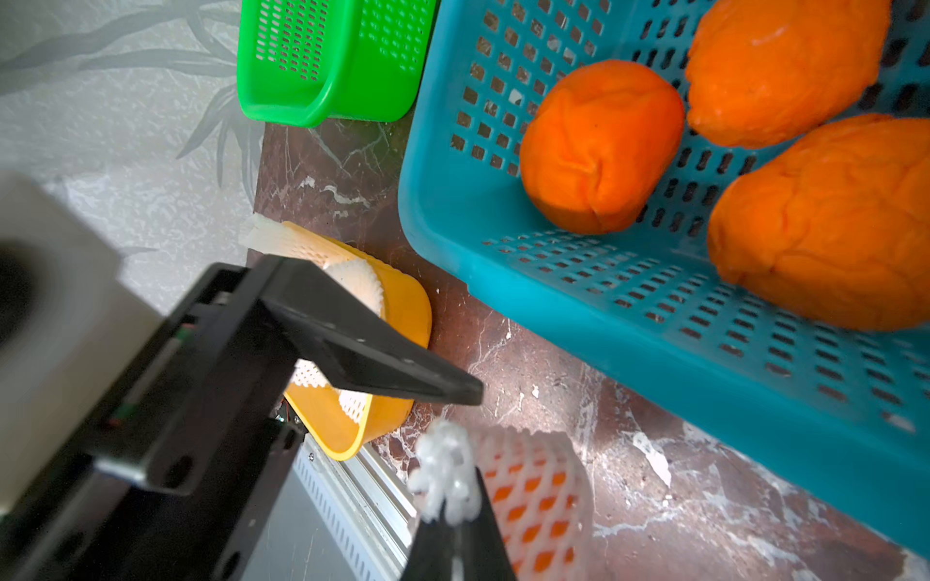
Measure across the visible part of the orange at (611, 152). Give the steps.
Actual size ≈ 6.1 cm
Edge pixels: (540, 108), (657, 180)
Size in pixels = √((657 - 540)² + (180 - 108)²) = 137 px
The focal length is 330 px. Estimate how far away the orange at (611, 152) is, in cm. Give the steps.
Distance from the camera = focal length · actual size / size in pixels = 330 · 6.1 / 137 = 14.7 cm
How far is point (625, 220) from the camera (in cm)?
16.1
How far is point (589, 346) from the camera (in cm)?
10.4
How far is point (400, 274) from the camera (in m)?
0.29
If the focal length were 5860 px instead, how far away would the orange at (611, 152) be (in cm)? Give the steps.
Distance from the camera = focal length · actual size / size in pixels = 5860 · 6.1 / 137 = 260.9 cm
